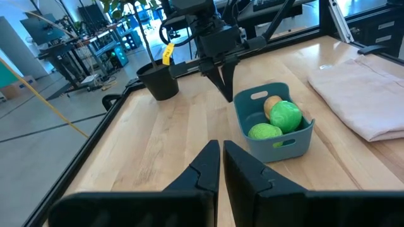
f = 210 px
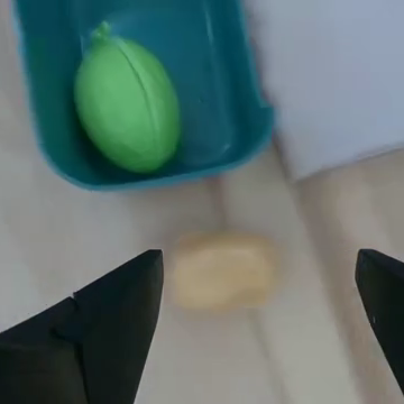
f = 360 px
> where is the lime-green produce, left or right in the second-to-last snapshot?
right
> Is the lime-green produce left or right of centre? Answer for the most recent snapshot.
left
